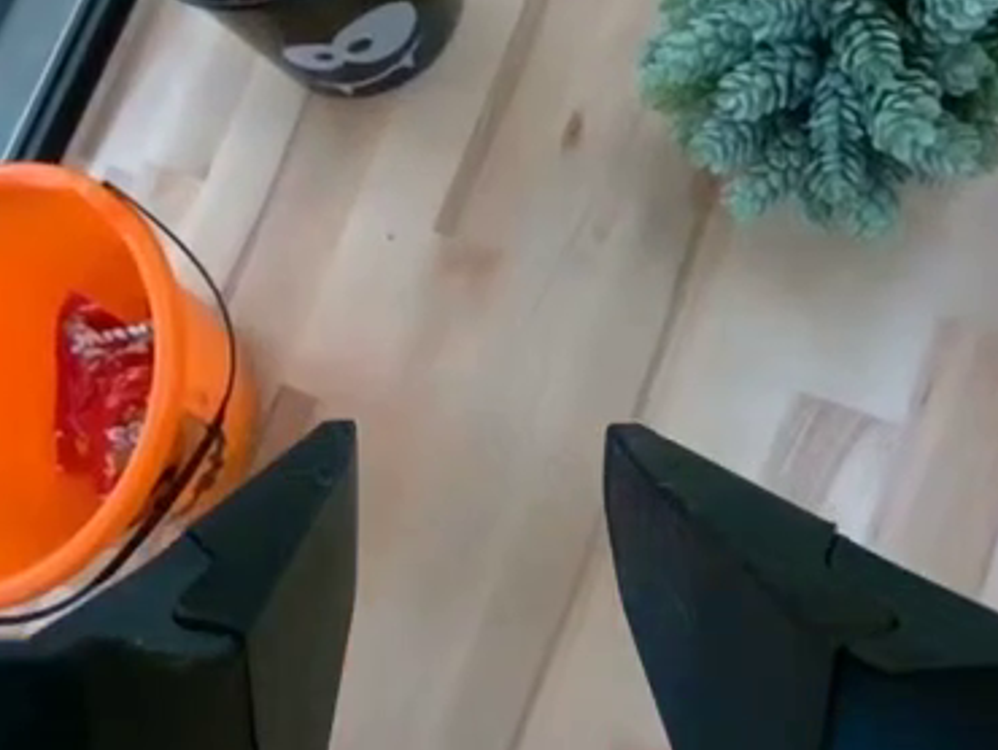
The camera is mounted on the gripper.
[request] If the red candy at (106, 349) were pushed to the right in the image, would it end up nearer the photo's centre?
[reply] yes
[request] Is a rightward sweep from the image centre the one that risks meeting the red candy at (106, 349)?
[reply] no
